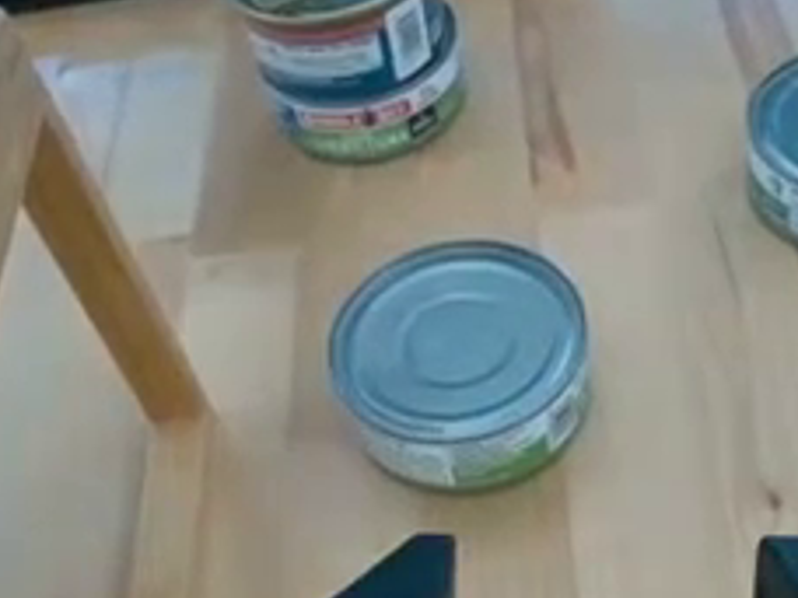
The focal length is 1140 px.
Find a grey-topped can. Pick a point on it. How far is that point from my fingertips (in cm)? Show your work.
Where the fingertips would meet: at (586, 589), depth ≈ 11.0 cm
Grey-topped can: at (456, 365), depth ≈ 36.5 cm
Forward = object depth - fingertip depth = 36.5 - 11.0 = 25.5 cm
Right of the fingertips ≈ -1.8 cm
Down from the fingertips ≈ -2.7 cm
Distance = √(forward² + right² + down²) = √(25.5² + (-1.8)² + (-2.7)²) = 25.7 cm
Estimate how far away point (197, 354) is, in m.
0.422
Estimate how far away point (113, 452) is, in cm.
39.8
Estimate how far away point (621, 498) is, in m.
0.362
